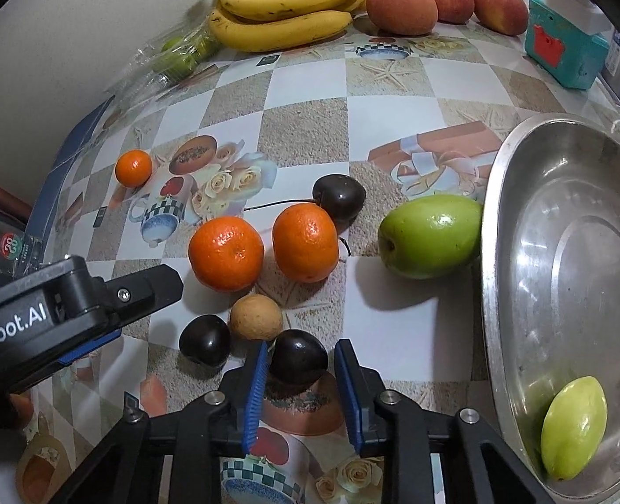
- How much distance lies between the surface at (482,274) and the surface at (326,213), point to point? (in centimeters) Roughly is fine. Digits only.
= 7
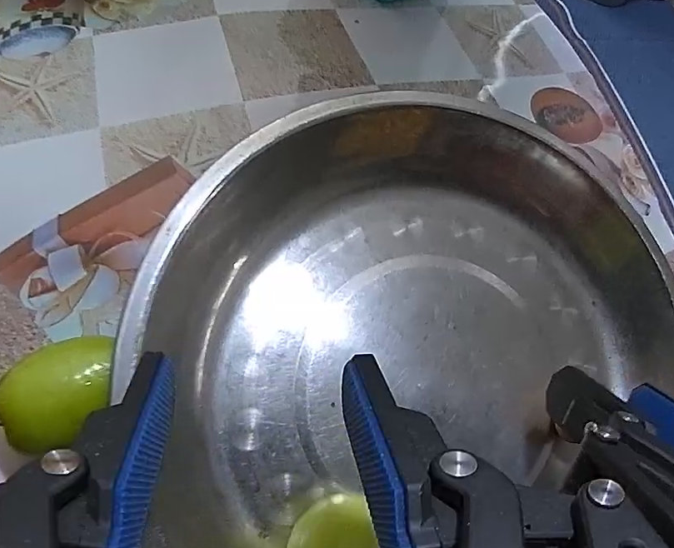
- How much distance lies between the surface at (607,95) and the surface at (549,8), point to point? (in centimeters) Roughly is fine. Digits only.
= 8
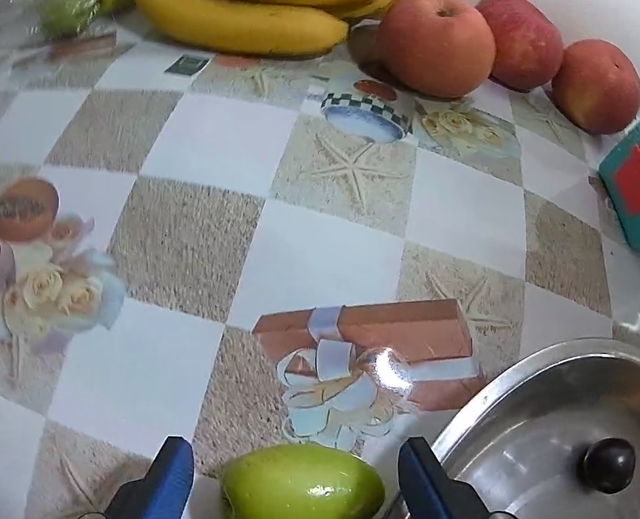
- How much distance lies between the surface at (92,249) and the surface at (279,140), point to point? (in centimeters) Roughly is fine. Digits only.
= 11
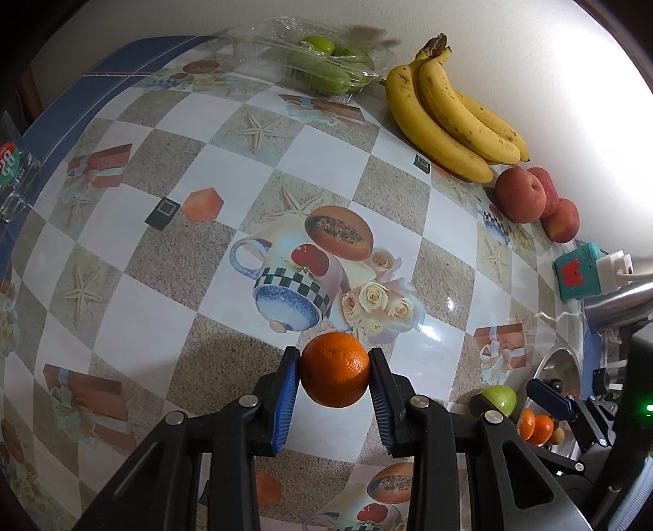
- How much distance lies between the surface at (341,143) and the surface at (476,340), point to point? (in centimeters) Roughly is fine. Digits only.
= 22
